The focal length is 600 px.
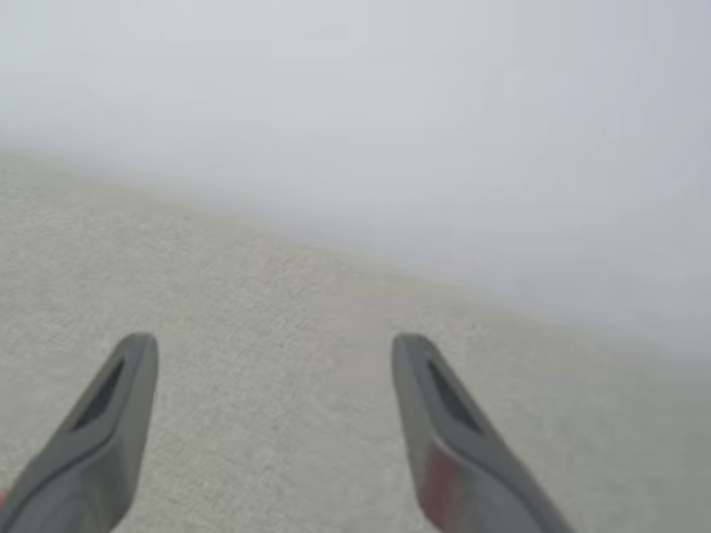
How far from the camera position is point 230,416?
0.307 metres

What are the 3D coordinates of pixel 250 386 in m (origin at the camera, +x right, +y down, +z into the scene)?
(-0.060, 0.067, 0.328)

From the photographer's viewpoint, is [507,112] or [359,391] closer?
[359,391]

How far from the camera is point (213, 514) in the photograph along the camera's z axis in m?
0.260

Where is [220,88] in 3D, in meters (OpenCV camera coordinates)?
(-0.144, -0.189, 0.633)

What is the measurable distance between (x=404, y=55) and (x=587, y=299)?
0.292 metres

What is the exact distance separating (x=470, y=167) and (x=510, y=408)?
295 millimetres

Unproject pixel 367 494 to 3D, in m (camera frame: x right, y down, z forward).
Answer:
(0.005, 0.109, 0.282)

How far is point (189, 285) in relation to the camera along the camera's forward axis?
0.398m

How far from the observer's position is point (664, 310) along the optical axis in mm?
595

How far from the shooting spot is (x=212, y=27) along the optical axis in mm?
602

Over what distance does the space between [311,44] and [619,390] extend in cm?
40.1

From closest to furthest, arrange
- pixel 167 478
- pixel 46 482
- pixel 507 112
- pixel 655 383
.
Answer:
pixel 46 482 → pixel 167 478 → pixel 655 383 → pixel 507 112

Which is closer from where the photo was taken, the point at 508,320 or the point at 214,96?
the point at 508,320

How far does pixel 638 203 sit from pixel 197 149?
1.470 ft

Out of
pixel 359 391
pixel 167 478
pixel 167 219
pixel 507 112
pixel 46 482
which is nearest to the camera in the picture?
pixel 46 482

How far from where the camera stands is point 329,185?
0.646 m

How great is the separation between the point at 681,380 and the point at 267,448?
0.273 meters

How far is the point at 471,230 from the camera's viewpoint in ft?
2.033

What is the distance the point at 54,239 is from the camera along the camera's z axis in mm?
421

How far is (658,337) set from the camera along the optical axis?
610 mm

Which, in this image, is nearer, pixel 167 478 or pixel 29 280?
pixel 167 478

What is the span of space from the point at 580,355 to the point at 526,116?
0.236 metres
